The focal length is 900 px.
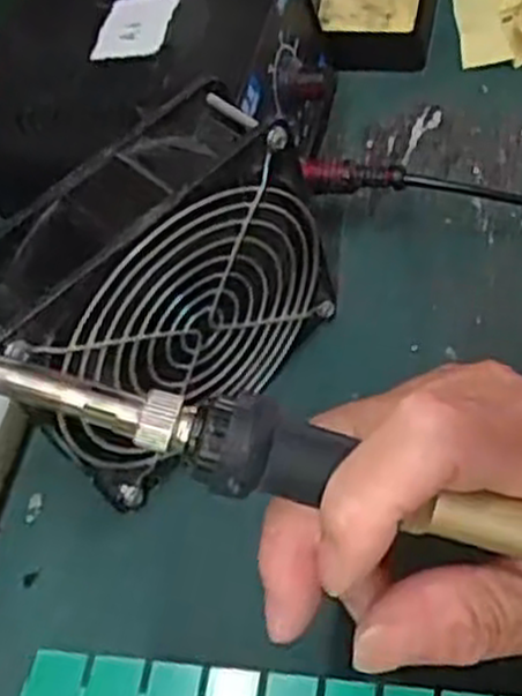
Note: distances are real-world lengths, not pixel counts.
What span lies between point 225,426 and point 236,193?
11.2cm

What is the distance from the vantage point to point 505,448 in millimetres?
206

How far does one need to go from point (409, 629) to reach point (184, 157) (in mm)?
173

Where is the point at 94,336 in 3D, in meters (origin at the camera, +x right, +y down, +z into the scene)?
(-0.051, -0.005, 0.296)

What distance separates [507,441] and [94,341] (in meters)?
0.141

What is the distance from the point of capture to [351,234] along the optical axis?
0.416m

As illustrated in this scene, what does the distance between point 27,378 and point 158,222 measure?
0.085 metres

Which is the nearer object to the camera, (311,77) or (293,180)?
(293,180)

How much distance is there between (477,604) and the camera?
8.70 inches

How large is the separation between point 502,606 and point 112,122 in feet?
0.812

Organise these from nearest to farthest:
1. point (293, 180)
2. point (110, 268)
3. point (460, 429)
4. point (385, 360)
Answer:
point (460, 429)
point (110, 268)
point (293, 180)
point (385, 360)

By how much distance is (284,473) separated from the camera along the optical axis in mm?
215

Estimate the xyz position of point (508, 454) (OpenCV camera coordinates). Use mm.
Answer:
(56, 24, 206)

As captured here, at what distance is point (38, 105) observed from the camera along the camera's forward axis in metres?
0.388

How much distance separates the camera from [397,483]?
0.642 feet

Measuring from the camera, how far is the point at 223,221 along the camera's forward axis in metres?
0.306

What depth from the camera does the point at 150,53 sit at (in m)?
0.377

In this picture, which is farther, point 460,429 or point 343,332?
point 343,332

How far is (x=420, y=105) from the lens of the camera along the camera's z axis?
450 mm

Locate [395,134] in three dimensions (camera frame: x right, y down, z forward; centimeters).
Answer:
(6.7, -10.7, 44.2)

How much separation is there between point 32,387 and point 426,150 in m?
0.276

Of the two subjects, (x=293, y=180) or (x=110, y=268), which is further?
(x=293, y=180)

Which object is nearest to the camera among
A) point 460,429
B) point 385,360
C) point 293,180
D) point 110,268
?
point 460,429
